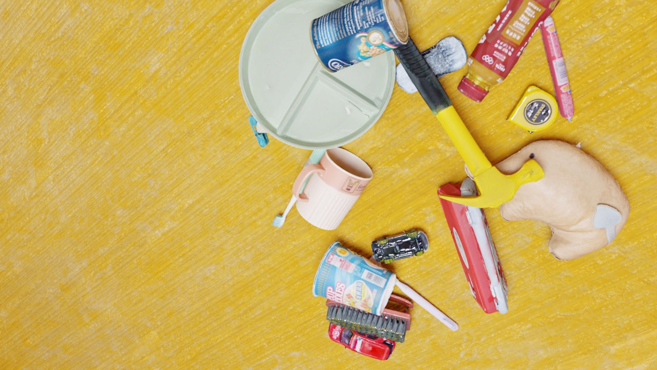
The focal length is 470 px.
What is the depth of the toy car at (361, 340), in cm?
82.4
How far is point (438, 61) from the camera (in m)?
0.66
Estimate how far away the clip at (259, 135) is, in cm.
77.0
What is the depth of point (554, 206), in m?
0.61
